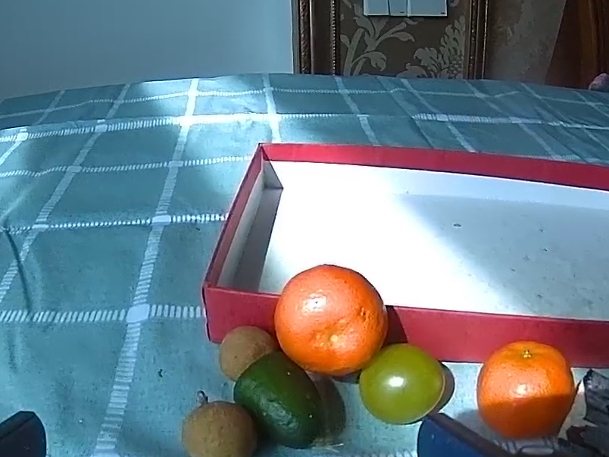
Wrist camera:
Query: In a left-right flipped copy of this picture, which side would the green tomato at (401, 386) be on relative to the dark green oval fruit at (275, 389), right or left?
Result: left
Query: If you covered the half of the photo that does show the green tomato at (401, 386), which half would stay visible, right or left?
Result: left
